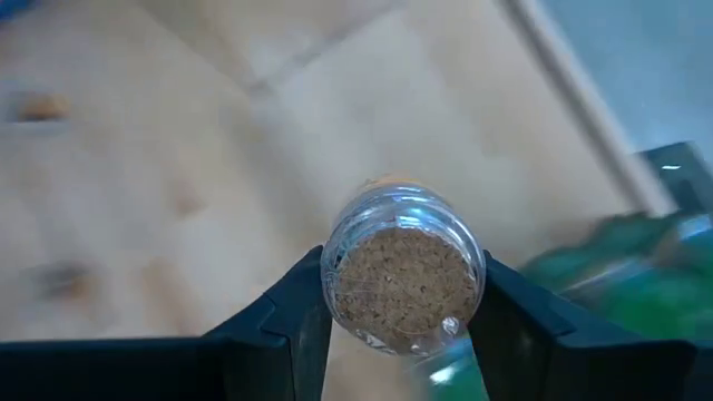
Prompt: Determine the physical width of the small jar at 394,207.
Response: 3.6 cm

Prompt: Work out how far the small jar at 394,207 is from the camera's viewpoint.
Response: 8.5 cm

